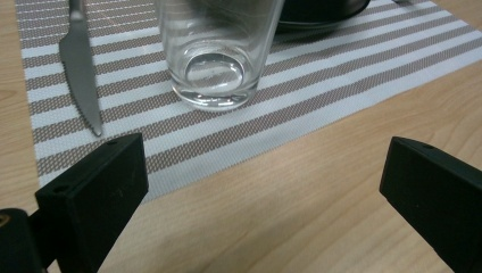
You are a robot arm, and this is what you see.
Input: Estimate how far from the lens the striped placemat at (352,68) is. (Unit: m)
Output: 0.218m
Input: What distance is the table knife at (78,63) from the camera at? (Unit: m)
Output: 0.177m
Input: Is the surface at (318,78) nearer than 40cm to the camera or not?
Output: yes
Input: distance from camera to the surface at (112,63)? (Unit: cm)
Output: 18.5cm
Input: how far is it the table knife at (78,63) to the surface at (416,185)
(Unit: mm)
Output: 211mm
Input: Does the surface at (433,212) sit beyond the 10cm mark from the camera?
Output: no
